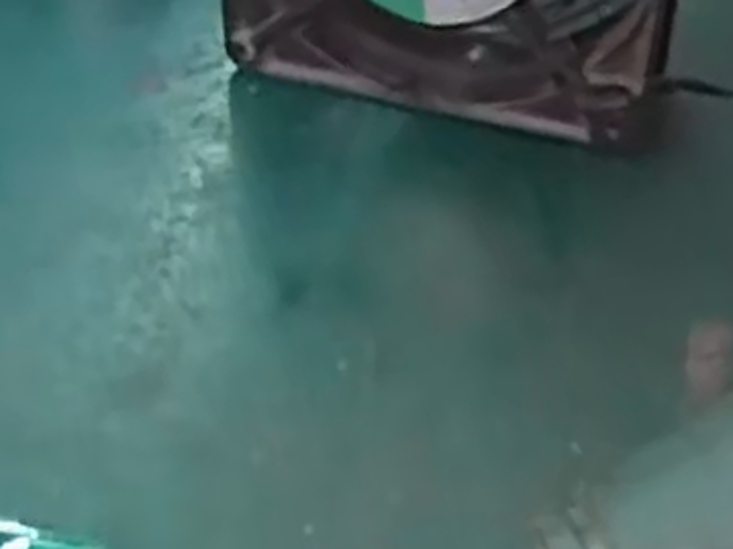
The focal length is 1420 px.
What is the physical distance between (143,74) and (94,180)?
0.048 metres

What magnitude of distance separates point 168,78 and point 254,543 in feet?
0.545

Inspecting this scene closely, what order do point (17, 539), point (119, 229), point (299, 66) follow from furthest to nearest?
point (299, 66) → point (119, 229) → point (17, 539)

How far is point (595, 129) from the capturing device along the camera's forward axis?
38.3cm

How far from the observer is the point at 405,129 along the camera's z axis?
397 mm

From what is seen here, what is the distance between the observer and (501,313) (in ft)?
1.134

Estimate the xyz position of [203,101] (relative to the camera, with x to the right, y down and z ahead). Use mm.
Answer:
(-47, -50, 402)

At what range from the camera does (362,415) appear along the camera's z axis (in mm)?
319

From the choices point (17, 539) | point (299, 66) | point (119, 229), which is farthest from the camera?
point (299, 66)

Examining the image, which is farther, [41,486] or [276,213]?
[276,213]

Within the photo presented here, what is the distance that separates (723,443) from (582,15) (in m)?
0.249

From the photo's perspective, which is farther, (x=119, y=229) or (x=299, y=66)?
(x=299, y=66)

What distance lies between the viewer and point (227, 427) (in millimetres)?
312

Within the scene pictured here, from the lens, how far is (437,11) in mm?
372

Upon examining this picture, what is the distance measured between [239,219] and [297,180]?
2.3cm

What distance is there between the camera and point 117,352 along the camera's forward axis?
328 mm

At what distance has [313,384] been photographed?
32.4cm

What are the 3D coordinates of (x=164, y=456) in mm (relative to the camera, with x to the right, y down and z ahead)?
(-44, 39, 305)

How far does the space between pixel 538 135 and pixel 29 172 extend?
13.9cm

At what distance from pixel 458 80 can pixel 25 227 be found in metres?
0.131

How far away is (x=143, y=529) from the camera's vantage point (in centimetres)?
29.1

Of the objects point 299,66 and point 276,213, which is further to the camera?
point 299,66

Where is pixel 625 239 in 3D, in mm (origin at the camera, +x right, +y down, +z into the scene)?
(65, -9, 368)
